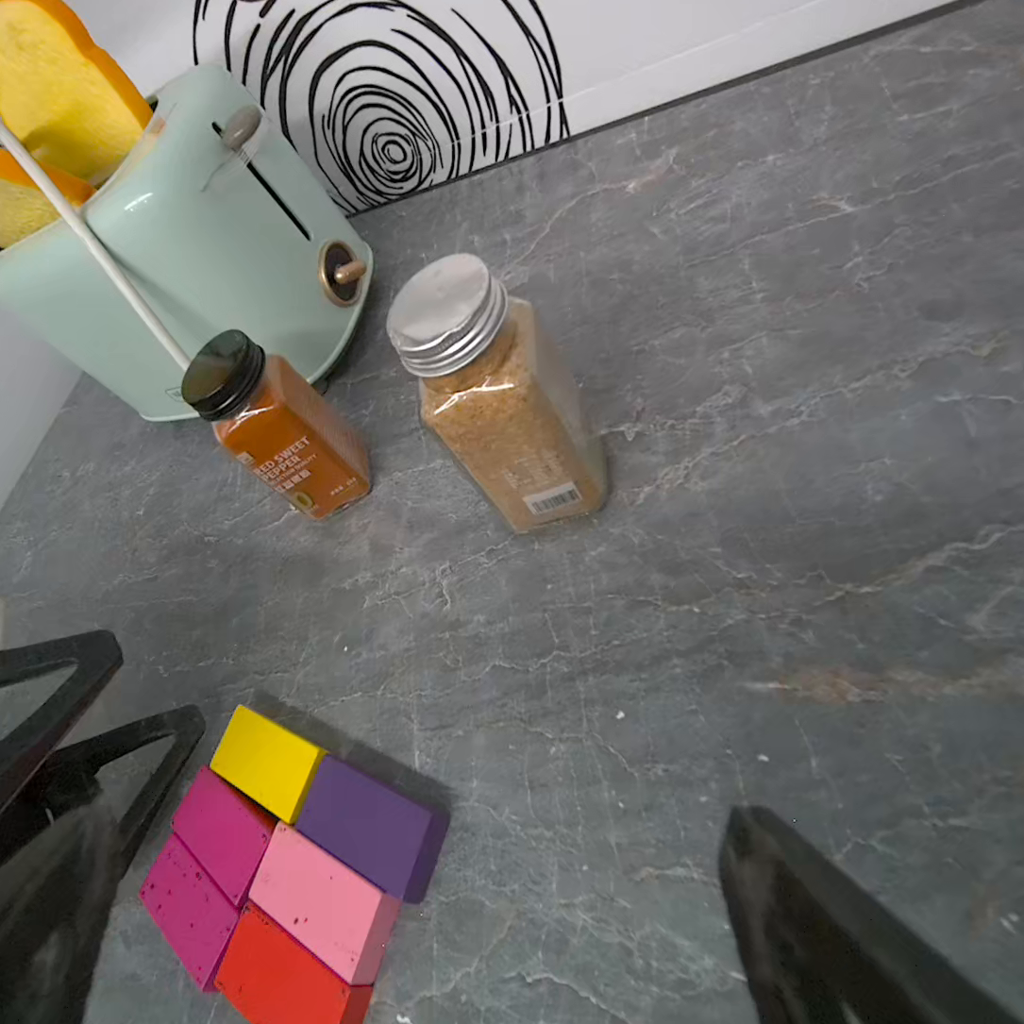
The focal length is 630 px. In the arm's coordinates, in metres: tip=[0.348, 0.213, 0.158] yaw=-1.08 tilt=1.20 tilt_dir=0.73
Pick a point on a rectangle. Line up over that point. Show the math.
Rectangle: pixel (309, 890)
Spot straight below the gripper: (679, 928)
Error right in the picture ~ -0.132 m
Error up in the picture ~ 0.015 m
Picture right, in the arm's axes = (cos(yaw), sin(yaw)) = (cos(-1.08), sin(-1.08)) = (0.471, -0.882)
Picture up, in the arm's axes = (-sin(yaw), cos(yaw)) = (0.882, 0.471)
Move = error right * picture right + error up * picture up = -0.132 * (0.471, -0.882) + 0.015 * (0.882, 0.471) = (-0.049, 0.123) m
Target = tip + move = (0.348, 0.213) + (-0.049, 0.123) = (0.299, 0.336) m
Distance to move = sqrt((-0.049)**2 + 0.123**2) = 0.132 m
Lined up already (within 0.02 m)? 0.132 >= 0.02, so no
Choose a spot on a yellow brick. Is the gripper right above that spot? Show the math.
Yellow brick: pixel (264, 760)
Spot straight below the gripper: (679, 928)
Error right in the picture ~ -0.165 m
Error up in the picture ~ 0.064 m
Picture right, in the arm's axes = (cos(yaw), sin(yaw)) = (cos(-1.08), sin(-1.08)) = (0.471, -0.882)
Picture up, in the arm's axes = (-sin(yaw), cos(yaw)) = (0.882, 0.471)
Move = error right * picture right + error up * picture up = -0.165 * (0.471, -0.882) + 0.064 * (0.882, 0.471) = (-0.021, 0.176) m
Target = tip + move = (0.348, 0.213) + (-0.021, 0.176) = (0.327, 0.389) m
Distance to move = sqrt((-0.021)**2 + 0.176**2) = 0.177 m
Lined up (within 0.02 m)? 0.177 >= 0.02, so no
